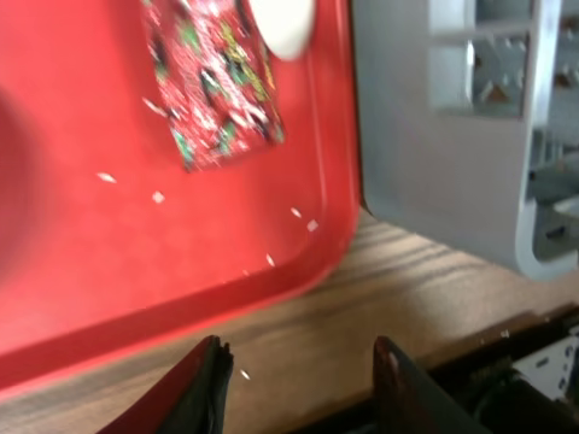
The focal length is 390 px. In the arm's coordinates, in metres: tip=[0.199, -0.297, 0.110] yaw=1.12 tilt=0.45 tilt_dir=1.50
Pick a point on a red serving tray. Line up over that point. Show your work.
Red serving tray: at (74, 271)
Spot straight below the gripper: (203, 222)
Gap right in the image: about -0.061 m
Gap up in the image: about -0.017 m
Image right, in the arm's axes = (cos(yaw), sin(yaw)) = (cos(1.12), sin(1.12)) = (0.436, 0.900)
Image up, in the arm's axes = (-sin(yaw), cos(yaw)) = (-0.900, 0.436)
Move = gap right * image right + gap up * image up = -0.061 * (0.436, 0.900) + (-0.017) * (-0.900, 0.436) = (-0.011, -0.062) m
New position = tip + move = (0.199, -0.297) + (-0.011, -0.062) = (0.188, -0.359) m
Length of the move = sqrt((-0.011)^2 + (-0.062)^2) = 0.063 m
Already lined up (within 0.02 m)? 0.063 >= 0.02, so no
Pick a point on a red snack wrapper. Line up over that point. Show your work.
Red snack wrapper: at (205, 42)
Spot straight below the gripper: (203, 222)
Gap right in the image: about 0.004 m
Gap up in the image: about 0.083 m
Image right, in the arm's axes = (cos(yaw), sin(yaw)) = (cos(1.12), sin(1.12)) = (0.436, 0.900)
Image up, in the arm's axes = (-sin(yaw), cos(yaw)) = (-0.900, 0.436)
Move = gap right * image right + gap up * image up = 0.004 * (0.436, 0.900) + 0.083 * (-0.900, 0.436) = (-0.073, 0.040) m
New position = tip + move = (0.199, -0.297) + (-0.073, 0.040) = (0.126, -0.257) m
Length of the move = sqrt((-0.073)^2 + 0.040^2) = 0.083 m
Already lined up (within 0.02 m)? 0.083 >= 0.02, so no
